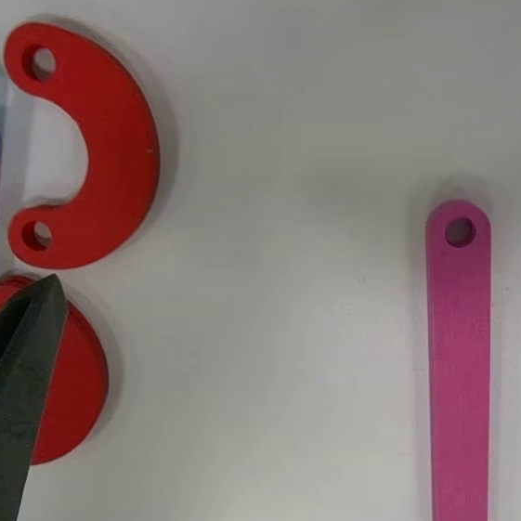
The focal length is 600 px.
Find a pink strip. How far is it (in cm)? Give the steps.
Pixel: (459, 375)
Edges: (427, 377), (491, 376)
Size in the image = sqrt((491 - 427)^2 + (377 - 376)^2) = 64 px
Actual size ≈ 2.0 cm
Depth = focal length * actual size / size in the image = 600 * 2.0 / 64 = 18.8 cm
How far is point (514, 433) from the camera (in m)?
0.205
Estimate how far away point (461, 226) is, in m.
0.180
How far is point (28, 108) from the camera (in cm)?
18.1
